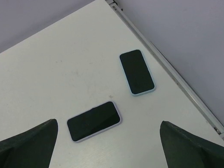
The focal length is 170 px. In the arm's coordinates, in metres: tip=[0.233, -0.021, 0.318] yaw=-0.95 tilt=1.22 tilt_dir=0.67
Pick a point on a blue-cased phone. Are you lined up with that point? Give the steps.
Blue-cased phone: pixel (136, 72)
Spot straight below the gripper: (126, 150)
Offset right in the picture ≈ 0.036 m
Offset up in the picture ≈ 0.227 m
Picture right, in the arm's axes = (cos(yaw), sin(yaw)) = (cos(-0.95), sin(-0.95)) = (0.582, -0.813)
Picture up, in the arm's axes = (-sin(yaw), cos(yaw)) = (0.813, 0.582)
Move = offset right × picture right + offset up × picture up = 0.036 × (0.582, -0.813) + 0.227 × (0.813, 0.582) = (0.206, 0.103) m
Target = tip + move = (0.233, -0.021) + (0.206, 0.103) = (0.439, 0.082) m
Distance to move = √(0.206² + 0.103²) = 0.230 m
Lined up (within 0.02 m)? 0.230 ≥ 0.02, so no
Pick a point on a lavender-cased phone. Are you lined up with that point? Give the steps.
Lavender-cased phone: pixel (94, 121)
Spot straight below the gripper: (126, 150)
Offset right in the picture ≈ -0.090 m
Offset up in the picture ≈ 0.080 m
Picture right, in the arm's axes = (cos(yaw), sin(yaw)) = (cos(-0.95), sin(-0.95)) = (0.582, -0.813)
Picture up, in the arm's axes = (-sin(yaw), cos(yaw)) = (0.813, 0.582)
Move = offset right × picture right + offset up × picture up = -0.090 × (0.582, -0.813) + 0.080 × (0.813, 0.582) = (0.013, 0.120) m
Target = tip + move = (0.233, -0.021) + (0.013, 0.120) = (0.246, 0.099) m
Distance to move = √(0.013² + 0.120²) = 0.121 m
Lined up (within 0.02 m)? 0.121 ≥ 0.02, so no
